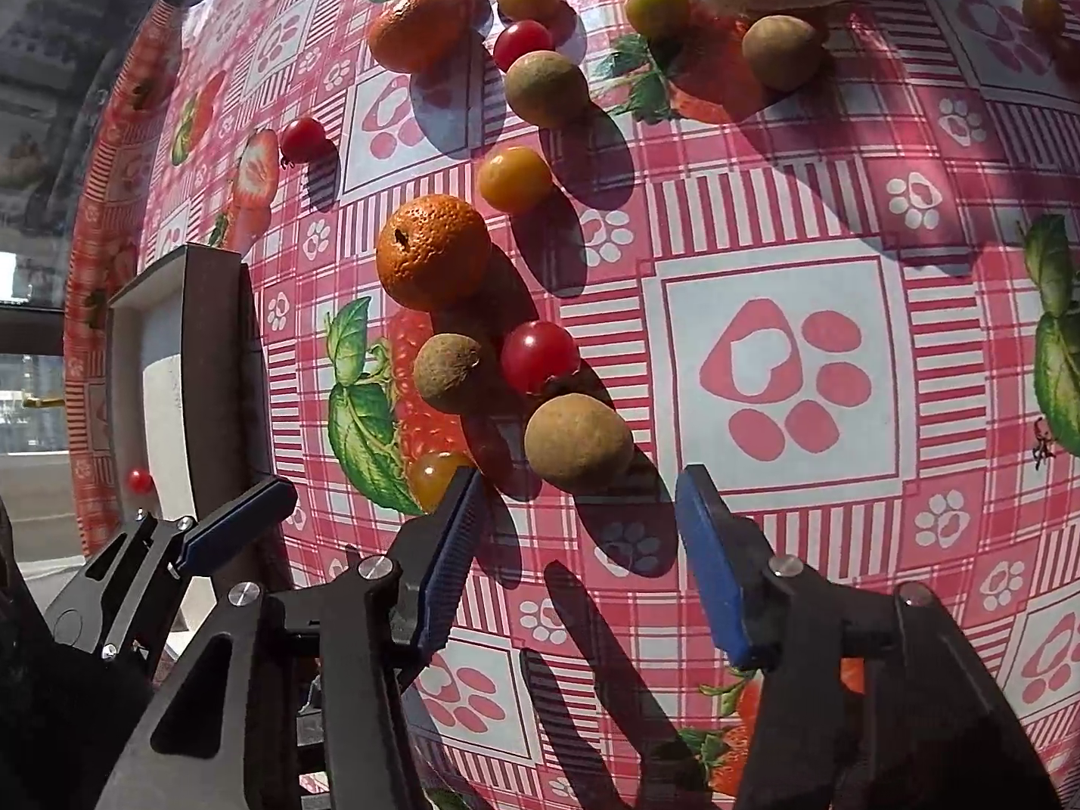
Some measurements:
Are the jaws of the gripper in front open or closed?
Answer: They are open, with a gap between the two blue pads.
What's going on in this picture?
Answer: A black gripper with blue pads reaches over a sunlit table with a red and white paw-print cloth, where small round fruits in red, orange and brown are scattered near a shallow box.
From this photo, how wide is the red cherry tomato at x=539, y=357? Answer in millimeters. Answer in JSON.
Answer: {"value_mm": 21}
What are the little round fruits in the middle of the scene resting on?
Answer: They are resting on a patterned red and white tablecloth.
